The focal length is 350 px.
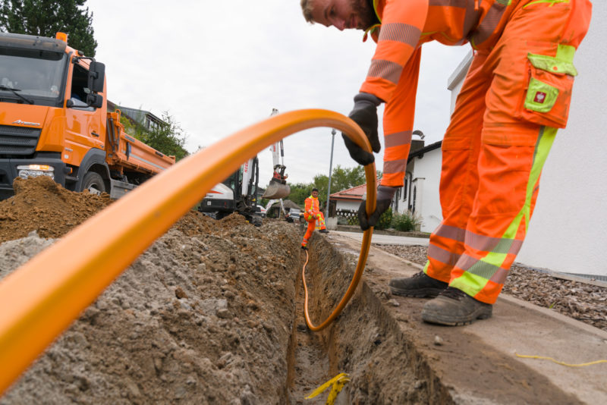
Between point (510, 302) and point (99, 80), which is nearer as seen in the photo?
point (510, 302)

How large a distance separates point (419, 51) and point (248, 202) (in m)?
9.73

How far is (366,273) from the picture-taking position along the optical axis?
302cm

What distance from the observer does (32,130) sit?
5.20 metres

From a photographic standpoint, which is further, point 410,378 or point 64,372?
point 410,378

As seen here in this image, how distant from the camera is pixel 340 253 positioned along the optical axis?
4.51 metres

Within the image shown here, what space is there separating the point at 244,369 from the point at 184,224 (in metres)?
4.60

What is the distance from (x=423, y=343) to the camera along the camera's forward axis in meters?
1.41

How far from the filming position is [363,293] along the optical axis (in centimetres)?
259

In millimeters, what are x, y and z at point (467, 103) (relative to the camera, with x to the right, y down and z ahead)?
(1003, -604, 2137)

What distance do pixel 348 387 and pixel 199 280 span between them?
1092mm

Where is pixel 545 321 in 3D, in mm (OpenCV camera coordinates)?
(1242, 612, 1793)

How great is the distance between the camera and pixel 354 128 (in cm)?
143

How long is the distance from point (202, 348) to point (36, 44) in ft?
20.1

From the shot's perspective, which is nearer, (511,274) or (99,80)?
(511,274)

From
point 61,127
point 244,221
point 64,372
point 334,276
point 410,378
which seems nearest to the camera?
point 64,372

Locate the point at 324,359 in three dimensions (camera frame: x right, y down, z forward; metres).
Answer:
(0.17, 1.32, 2.94)

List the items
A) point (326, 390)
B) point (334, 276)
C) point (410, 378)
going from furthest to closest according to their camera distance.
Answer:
point (334, 276) → point (326, 390) → point (410, 378)

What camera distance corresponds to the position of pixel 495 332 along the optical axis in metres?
1.58

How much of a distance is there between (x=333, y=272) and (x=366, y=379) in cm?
274

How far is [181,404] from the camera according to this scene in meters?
1.25

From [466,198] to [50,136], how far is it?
5.75 metres

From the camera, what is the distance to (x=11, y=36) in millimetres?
5344
